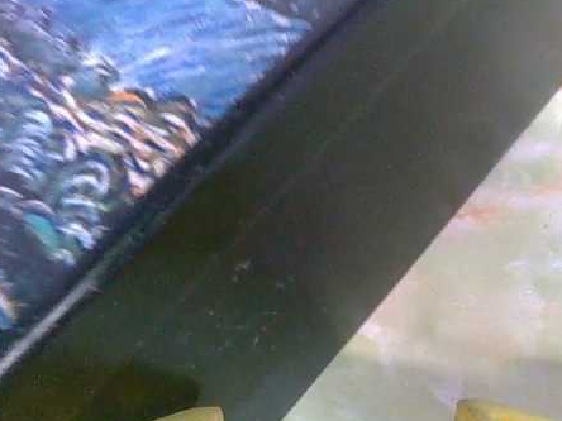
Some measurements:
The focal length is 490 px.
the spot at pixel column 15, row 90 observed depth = 8 centimeters
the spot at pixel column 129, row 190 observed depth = 6 centimeters
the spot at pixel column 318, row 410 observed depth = 12 centimeters
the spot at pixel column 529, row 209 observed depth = 13 centimeters
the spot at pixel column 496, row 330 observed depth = 12 centimeters
